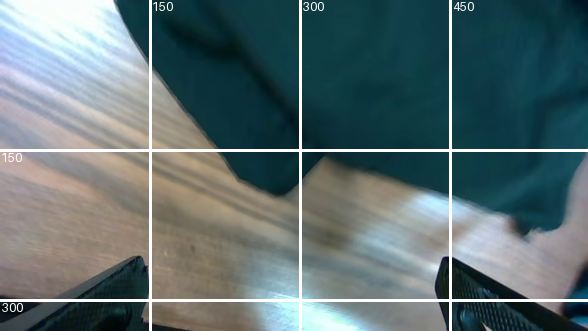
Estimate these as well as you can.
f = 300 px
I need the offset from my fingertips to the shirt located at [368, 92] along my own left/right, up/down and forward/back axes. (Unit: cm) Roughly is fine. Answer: Travel 6 centimetres to the right, 2 centimetres up and 17 centimetres forward.
